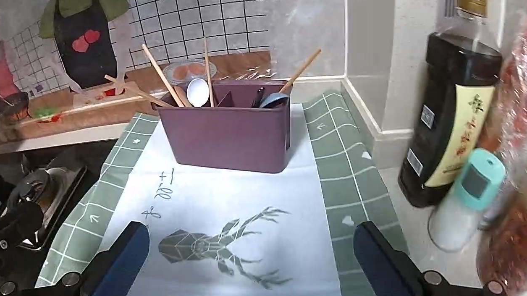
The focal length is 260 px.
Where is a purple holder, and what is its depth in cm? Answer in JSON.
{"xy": [242, 136], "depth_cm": 34.4}
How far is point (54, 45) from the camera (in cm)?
44.1
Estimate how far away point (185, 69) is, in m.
0.490
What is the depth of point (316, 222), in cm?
29.7
